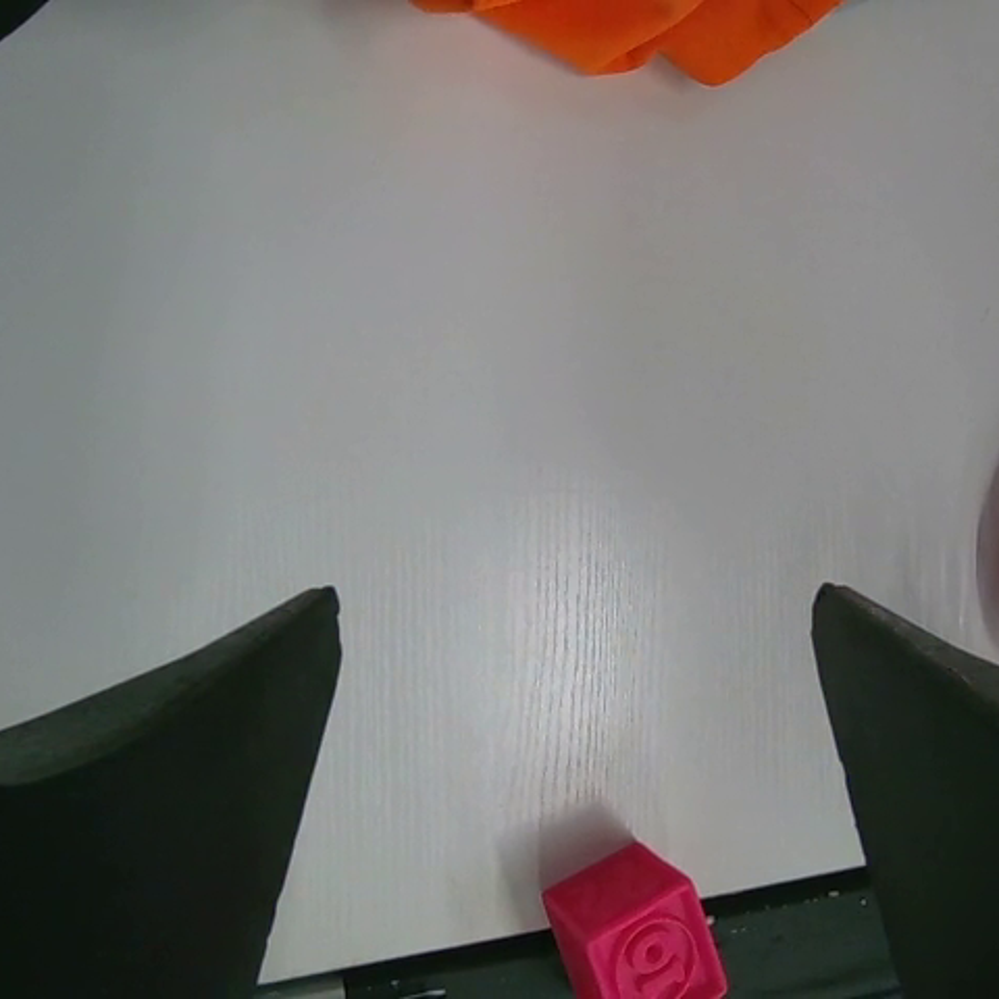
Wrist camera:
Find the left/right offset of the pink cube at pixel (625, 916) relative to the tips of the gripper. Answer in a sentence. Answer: Centering the tool tip on the pink cube at pixel (625, 916) calls for a sideways translation of 0.8 inches to the right.
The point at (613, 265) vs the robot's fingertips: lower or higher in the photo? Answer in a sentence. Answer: The point at (613, 265) is higher in the photo.
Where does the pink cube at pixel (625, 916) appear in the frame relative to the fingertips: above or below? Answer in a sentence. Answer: The pink cube at pixel (625, 916) appears below the fingertips in the frame.
